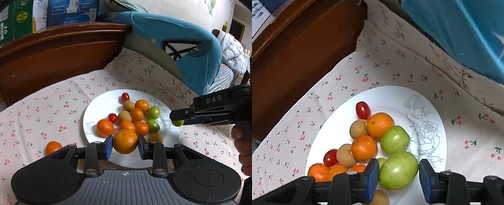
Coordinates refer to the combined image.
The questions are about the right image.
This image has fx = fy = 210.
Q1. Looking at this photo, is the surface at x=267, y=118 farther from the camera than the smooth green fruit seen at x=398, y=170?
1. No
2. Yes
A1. 2. Yes

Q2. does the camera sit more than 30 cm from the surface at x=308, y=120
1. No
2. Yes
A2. 2. Yes

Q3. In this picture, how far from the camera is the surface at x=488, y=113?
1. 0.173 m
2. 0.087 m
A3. 1. 0.173 m

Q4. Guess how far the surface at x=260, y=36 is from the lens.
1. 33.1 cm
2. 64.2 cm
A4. 1. 33.1 cm

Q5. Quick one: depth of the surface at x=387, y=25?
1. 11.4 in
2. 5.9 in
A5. 1. 11.4 in

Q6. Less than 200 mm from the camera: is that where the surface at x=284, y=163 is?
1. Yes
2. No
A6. 2. No

